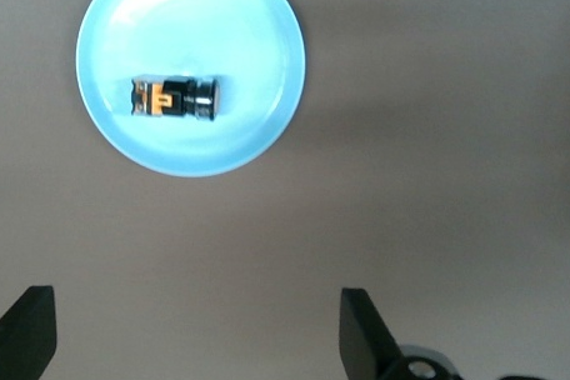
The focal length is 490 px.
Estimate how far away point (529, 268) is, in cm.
46.5
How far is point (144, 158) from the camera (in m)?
0.42
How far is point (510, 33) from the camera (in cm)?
40.7
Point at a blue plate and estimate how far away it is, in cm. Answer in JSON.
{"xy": [196, 13], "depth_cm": 39.3}
